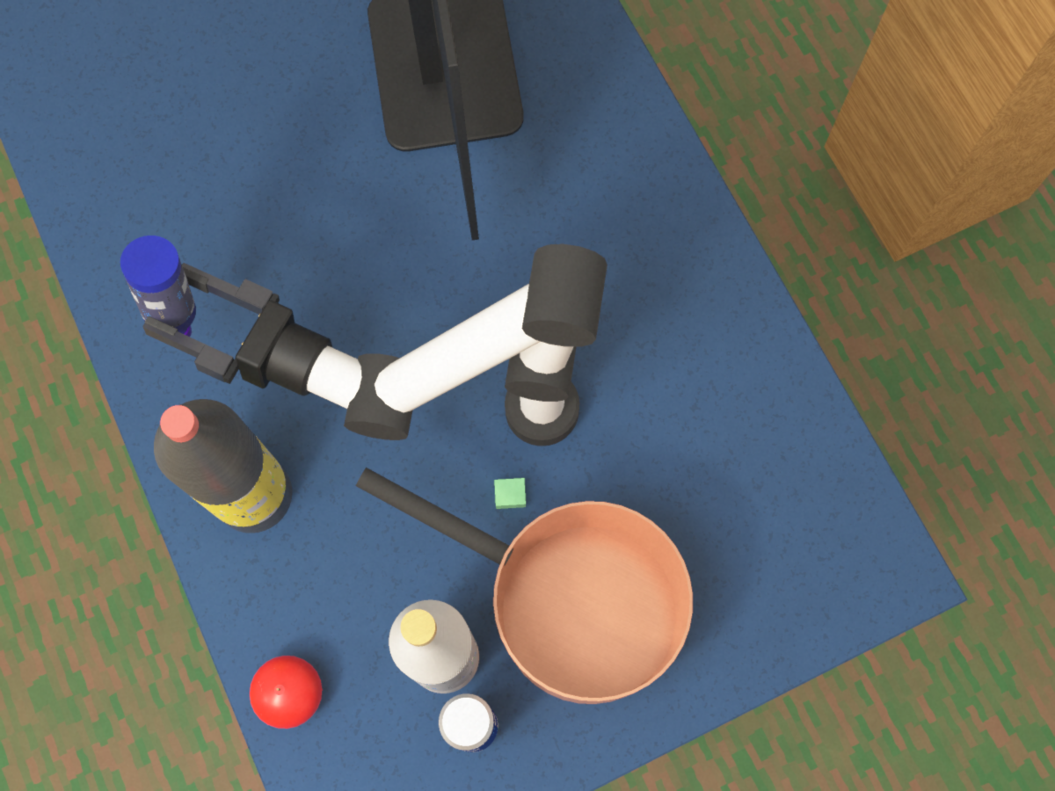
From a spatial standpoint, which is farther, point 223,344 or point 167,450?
point 223,344

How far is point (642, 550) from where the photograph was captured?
1.412m

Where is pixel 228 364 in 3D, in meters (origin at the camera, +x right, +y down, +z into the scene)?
(-0.293, -0.031, 1.253)

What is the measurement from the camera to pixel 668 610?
1393 millimetres

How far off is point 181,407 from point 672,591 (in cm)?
56.9

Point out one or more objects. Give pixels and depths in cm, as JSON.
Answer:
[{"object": "bottle", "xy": [222, 465], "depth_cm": 119.5}, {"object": "pot", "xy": [576, 593], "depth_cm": 139.9}]

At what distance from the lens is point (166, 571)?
2359 mm

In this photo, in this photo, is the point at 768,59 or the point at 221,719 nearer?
the point at 221,719

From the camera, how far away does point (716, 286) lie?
1.502 metres

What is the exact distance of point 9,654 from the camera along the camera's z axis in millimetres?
2320

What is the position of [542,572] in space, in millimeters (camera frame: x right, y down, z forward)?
(16, 194, 1406)

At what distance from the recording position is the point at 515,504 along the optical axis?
1.415 m

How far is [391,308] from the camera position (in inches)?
59.04

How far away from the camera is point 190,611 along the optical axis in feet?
7.671

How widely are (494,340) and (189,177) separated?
1.989 ft

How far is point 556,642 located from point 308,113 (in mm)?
708

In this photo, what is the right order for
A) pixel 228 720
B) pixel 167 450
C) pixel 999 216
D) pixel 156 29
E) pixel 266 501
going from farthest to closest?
pixel 999 216 → pixel 228 720 → pixel 156 29 → pixel 266 501 → pixel 167 450

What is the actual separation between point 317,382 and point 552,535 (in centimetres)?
33.2
